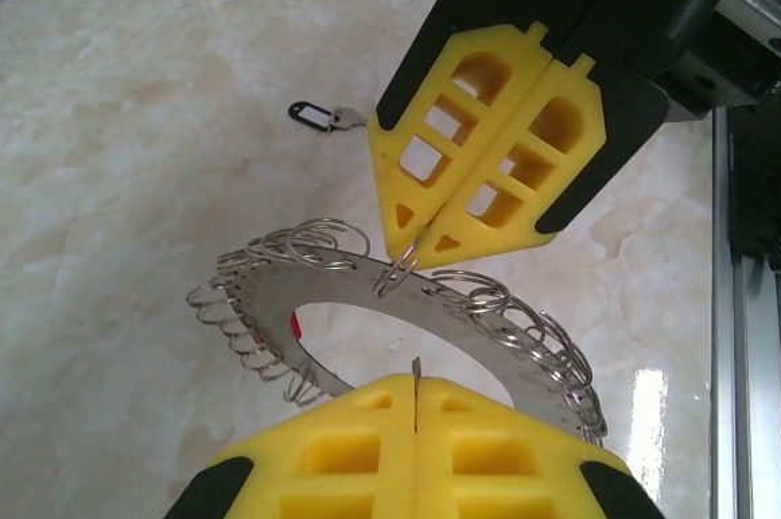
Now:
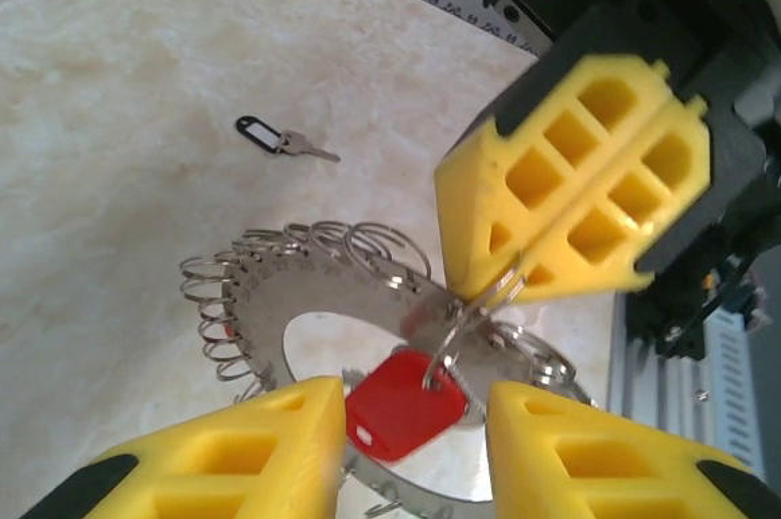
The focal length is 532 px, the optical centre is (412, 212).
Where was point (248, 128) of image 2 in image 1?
[300, 113]
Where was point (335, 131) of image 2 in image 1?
hidden
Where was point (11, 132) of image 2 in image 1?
[101, 158]
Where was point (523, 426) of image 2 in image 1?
on the gripper
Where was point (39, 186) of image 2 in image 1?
[127, 200]
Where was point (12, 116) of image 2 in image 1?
[100, 144]
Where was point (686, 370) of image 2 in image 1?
out of view
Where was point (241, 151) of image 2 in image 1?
[296, 135]
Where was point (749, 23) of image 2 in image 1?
moved
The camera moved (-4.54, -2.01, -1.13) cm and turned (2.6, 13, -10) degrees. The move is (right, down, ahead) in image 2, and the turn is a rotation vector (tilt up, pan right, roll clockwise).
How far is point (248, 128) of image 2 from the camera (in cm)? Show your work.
Same point in image 1: (300, 113)
Lens distortion: small
With the camera's turn undone = (300, 113) rotated by (-2.6, -13, 10) degrees = (186, 101)
Disparity in x = 186 - 248 = -62 px
Pixels from centre = 186 - 412 = -226 px
Depth = (focal length * move right - pixels from centre * move ahead) / disparity = (532 * (-4.54) - (-226) * (-1.13)) / (-62) = (-2415.28 - 255.38) / (-62) = -2670.66 / (-62) = 43.1 cm
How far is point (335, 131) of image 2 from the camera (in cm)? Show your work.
Same point in image 1: hidden, so can't triangulate
Estimated depth: about 46.8 cm
